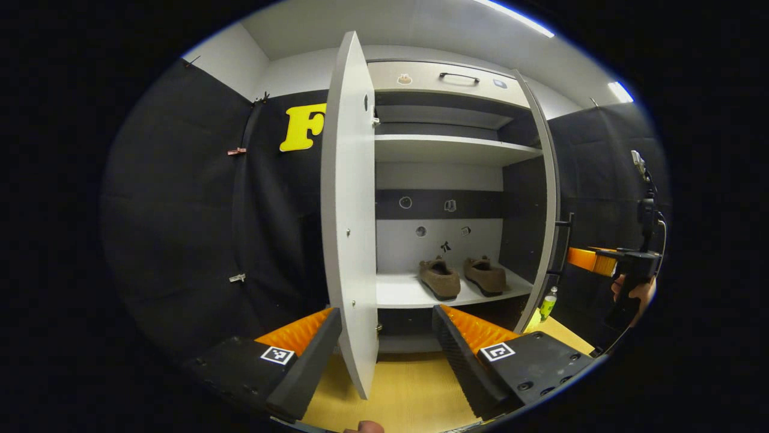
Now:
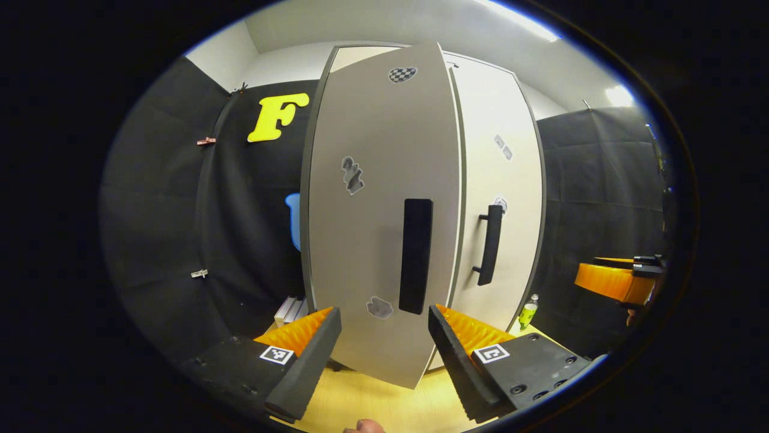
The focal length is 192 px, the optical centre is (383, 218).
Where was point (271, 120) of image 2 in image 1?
[301, 130]
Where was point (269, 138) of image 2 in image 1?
[301, 147]
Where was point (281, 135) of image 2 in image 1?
[313, 144]
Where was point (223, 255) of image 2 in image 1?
[261, 260]
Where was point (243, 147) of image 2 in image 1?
[275, 157]
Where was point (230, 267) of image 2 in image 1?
[268, 271]
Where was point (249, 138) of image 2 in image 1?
[280, 148]
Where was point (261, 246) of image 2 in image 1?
[300, 250]
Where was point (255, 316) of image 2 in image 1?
[291, 316]
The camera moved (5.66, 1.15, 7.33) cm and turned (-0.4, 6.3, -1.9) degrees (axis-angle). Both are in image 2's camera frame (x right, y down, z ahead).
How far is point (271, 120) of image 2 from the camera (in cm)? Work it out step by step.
Same point in image 1: (301, 130)
Lens distortion: too large to triangulate
Depth ≈ 74.0 cm
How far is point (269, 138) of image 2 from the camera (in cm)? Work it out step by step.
Same point in image 1: (301, 147)
Lens distortion: too large to triangulate
Depth ≈ 75.1 cm
